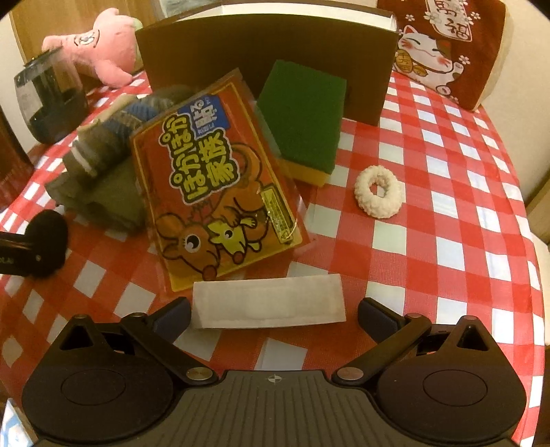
**Question:** For point 395,133 and point 262,94, how much farther from the camera is the first?
A: 1.9 cm
B: 13.4 cm
C: 7.0 cm
D: 3.7 cm
**Answer:** C

**Question:** Based on this photo, what's the distance between point 225,349 and point 270,189?
A: 27.7 cm
B: 17.1 cm
C: 10.5 cm
D: 6.5 cm
**Answer:** C

**Question:** How far is point 225,349 from me, looking through this camera?
A: 8.0 cm
B: 14.3 cm
**Answer:** B

**Question:** the depth at point 98,125?
A: 21.4 cm
B: 4.2 cm
C: 7.2 cm
D: 12.4 cm
**Answer:** A

**Question:** Point 306,394: more than 10 cm from the lens or not?
A: Yes
B: No
**Answer:** B

**Question:** is point 270,189 closer than 30 cm to the camera
A: No
B: Yes
**Answer:** B

**Question:** At what distance from the camera does point 205,247 appear?
A: 33.9 cm
B: 16.7 cm
C: 8.3 cm
**Answer:** B

